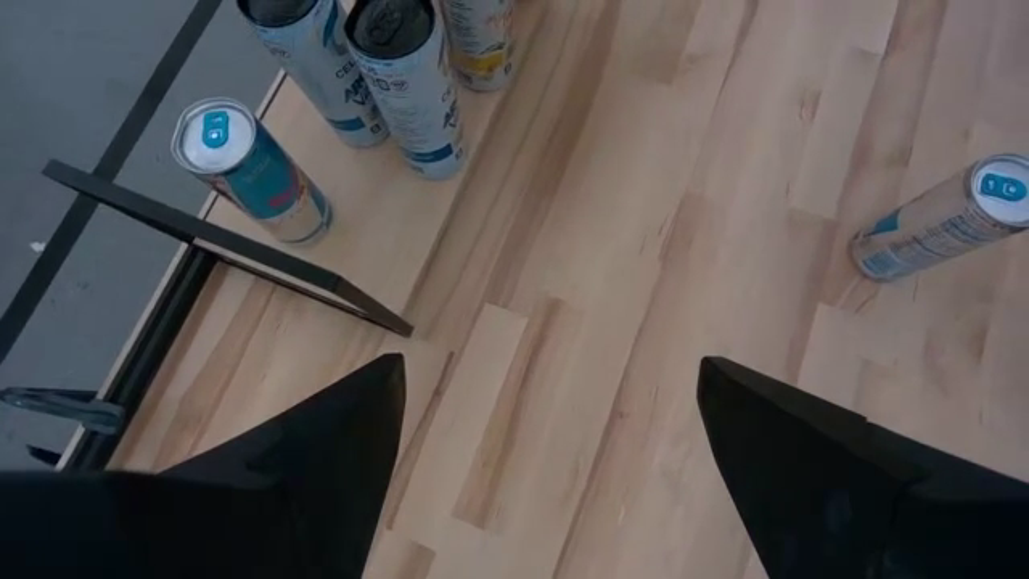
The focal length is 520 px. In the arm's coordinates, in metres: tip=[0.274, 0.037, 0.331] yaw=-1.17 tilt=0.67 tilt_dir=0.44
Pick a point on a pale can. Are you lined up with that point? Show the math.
Pale can: pixel (470, 26)
Spot straight below the gripper: (546, 448)
Gap right in the image ≈ -0.052 m
Gap up in the image ≈ 0.298 m
Image right, in the arm's axes = (cos(yaw), sin(yaw)) = (cos(-1.17), sin(-1.17)) = (0.390, -0.921)
Image up, in the arm's axes = (-sin(yaw), cos(yaw)) = (0.921, 0.390)
Move = gap right × image right + gap up × image up = -0.052 × (0.390, -0.921) + 0.298 × (0.921, 0.390) = (0.254, 0.164) m
Target = tip + move = (0.274, 0.037) + (0.254, 0.164) = (0.528, 0.201) m
Length of the move = √(0.254² + 0.164²) = 0.302 m
Lined up (within 0.02 m)? 0.302 ≥ 0.02, so no
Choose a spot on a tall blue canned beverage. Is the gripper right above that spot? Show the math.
Tall blue canned beverage: pixel (394, 26)
Spot straight below the gripper: (546, 448)
Gap right in the image ≈ -0.085 m
Gap up in the image ≈ 0.227 m
Image right, in the arm's axes = (cos(yaw), sin(yaw)) = (cos(-1.17), sin(-1.17)) = (0.390, -0.921)
Image up, in the arm's axes = (-sin(yaw), cos(yaw)) = (0.921, 0.390)
Move = gap right × image right + gap up × image up = -0.085 × (0.390, -0.921) + 0.227 × (0.921, 0.390) = (0.176, 0.167) m
Target = tip + move = (0.274, 0.037) + (0.176, 0.167) = (0.450, 0.204) m
Length of the move = √(0.176² + 0.167²) = 0.243 m
Lined up (within 0.02 m)? 0.243 ≥ 0.02, so no
